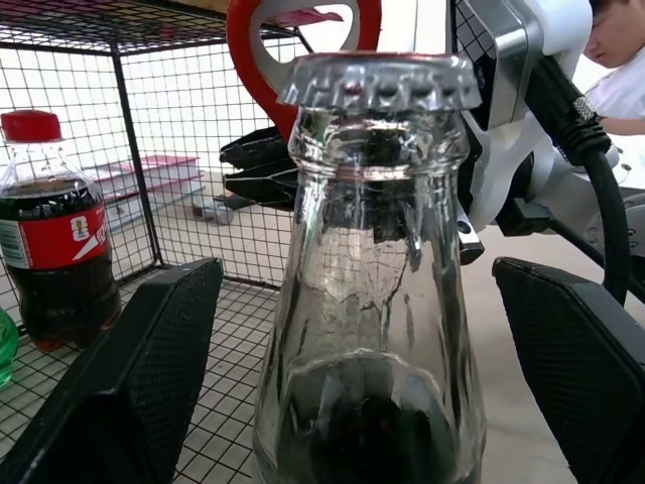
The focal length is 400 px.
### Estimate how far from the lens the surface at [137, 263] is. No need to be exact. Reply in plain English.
The depth is 417 mm.

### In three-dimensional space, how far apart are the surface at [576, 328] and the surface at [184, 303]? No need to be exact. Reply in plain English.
~71 mm

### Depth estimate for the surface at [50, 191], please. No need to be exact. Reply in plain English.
It's about 253 mm away.

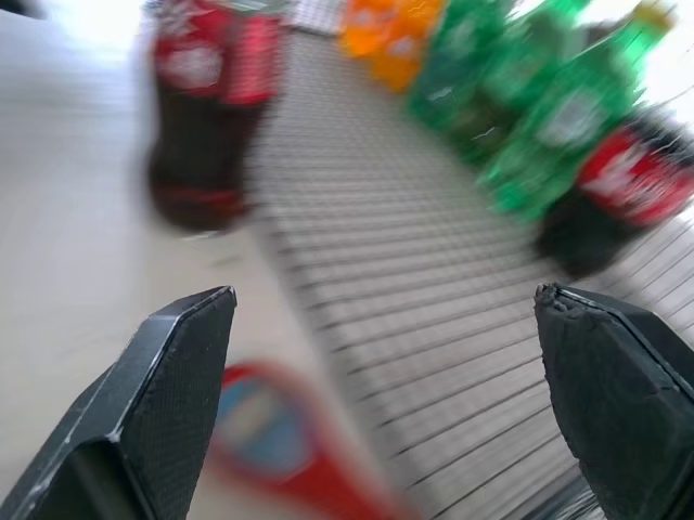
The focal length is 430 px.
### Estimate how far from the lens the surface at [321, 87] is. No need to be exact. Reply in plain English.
The depth is 402 mm.

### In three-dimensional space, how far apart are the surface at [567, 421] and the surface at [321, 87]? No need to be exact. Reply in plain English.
~379 mm

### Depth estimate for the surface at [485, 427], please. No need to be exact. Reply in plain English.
It's about 204 mm away.

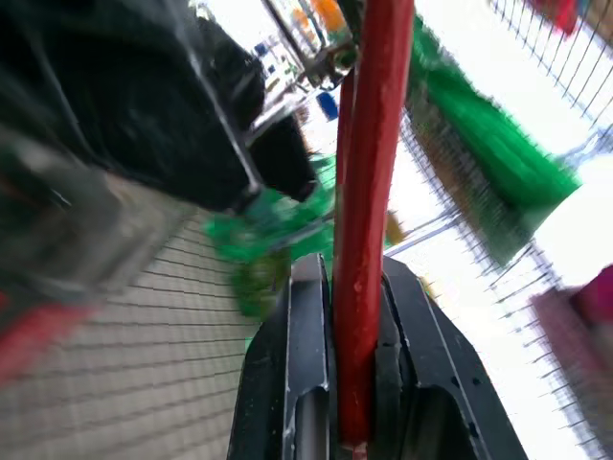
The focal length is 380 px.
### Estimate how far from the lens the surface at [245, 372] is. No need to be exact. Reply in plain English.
The depth is 62 mm.

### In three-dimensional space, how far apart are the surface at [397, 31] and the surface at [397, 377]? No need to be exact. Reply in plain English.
~53 mm

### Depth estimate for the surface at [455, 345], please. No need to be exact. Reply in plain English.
It's about 65 mm away.

